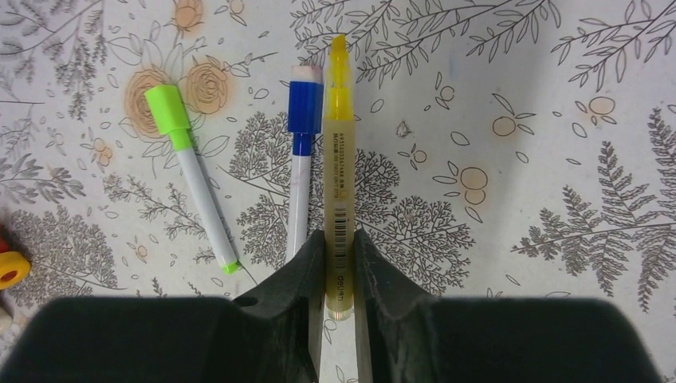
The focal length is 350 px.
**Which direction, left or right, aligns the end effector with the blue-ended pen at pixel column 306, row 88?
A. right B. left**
B.

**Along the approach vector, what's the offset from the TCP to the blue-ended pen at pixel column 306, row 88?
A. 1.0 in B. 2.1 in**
B.

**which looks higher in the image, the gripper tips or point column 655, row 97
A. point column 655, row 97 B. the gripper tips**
A.

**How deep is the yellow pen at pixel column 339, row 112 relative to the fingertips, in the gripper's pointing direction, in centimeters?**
1.0 cm.

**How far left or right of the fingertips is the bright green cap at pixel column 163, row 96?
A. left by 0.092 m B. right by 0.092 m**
A.

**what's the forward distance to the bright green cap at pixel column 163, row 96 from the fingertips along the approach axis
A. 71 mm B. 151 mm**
A.

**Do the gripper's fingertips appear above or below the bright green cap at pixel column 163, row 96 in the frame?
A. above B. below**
B.

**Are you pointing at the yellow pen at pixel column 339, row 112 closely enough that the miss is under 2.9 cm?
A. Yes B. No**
B.

